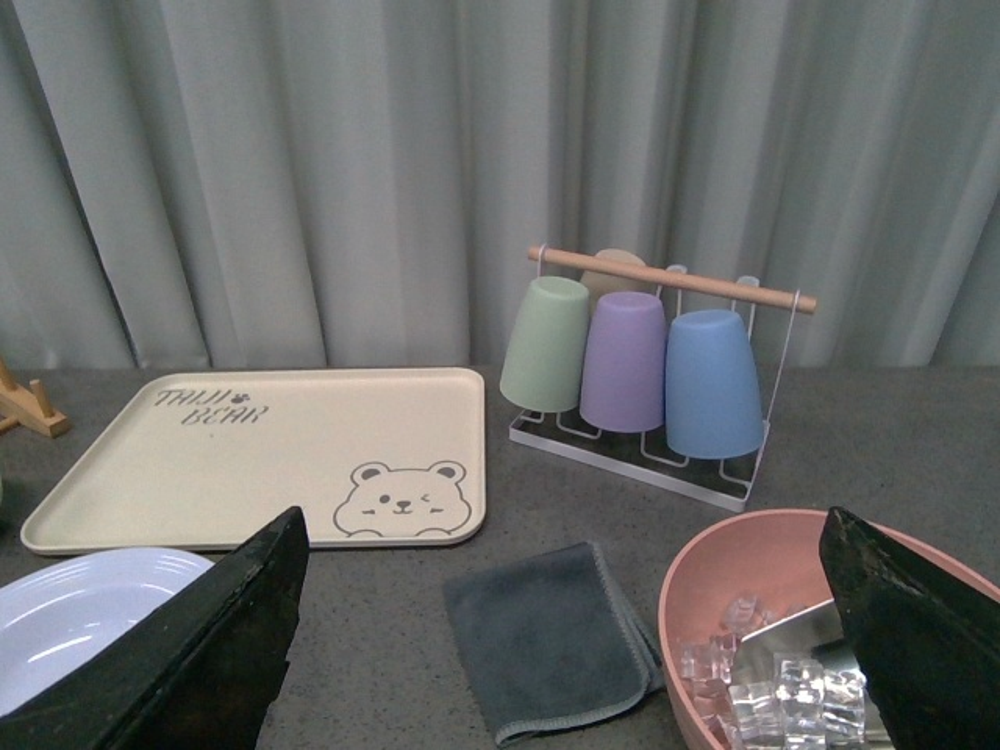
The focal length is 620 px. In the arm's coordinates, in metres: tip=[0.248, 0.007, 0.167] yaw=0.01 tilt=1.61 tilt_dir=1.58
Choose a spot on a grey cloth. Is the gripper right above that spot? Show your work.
Grey cloth: at (546, 638)
Where the gripper would land: below the image
Error right in the image ≈ 0.016 m
Error up in the image ≈ 0.212 m
Image right, in the arm's axes = (cos(yaw), sin(yaw)) = (cos(0.01), sin(0.01)) = (1.000, 0.010)
Image up, in the arm's axes = (-sin(yaw), cos(yaw)) = (-0.010, 1.000)
Move = error right × image right + error up × image up = 0.016 × (1.000, 0.010) + 0.212 × (-0.010, 1.000) = (0.014, 0.212) m
Goal = tip + move = (0.248, 0.007) + (0.014, 0.212) = (0.262, 0.219) m
Length of the move = √(0.014² + 0.212²) = 0.212 m
Lined up (within 0.02 m)? 0.212 ≥ 0.02, so no
